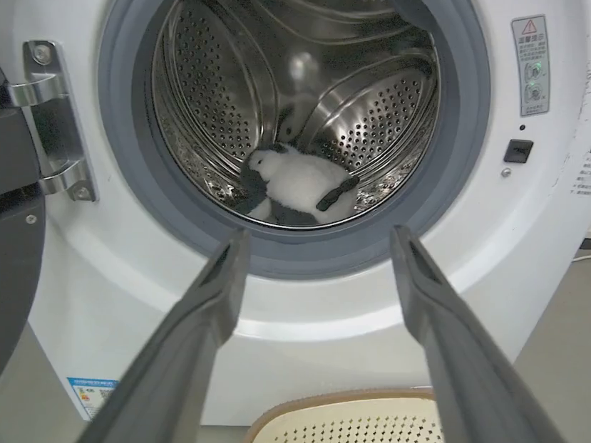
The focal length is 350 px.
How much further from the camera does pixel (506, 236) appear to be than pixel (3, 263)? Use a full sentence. With pixel (3, 263) set to zero depth, pixel (506, 236) sits at 55 millimetres.
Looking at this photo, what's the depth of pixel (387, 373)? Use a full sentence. The camera sees pixel (387, 373) at a depth of 451 millimetres.
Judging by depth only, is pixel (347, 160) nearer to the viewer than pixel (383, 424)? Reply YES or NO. NO.
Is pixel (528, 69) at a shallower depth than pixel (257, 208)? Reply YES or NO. YES.
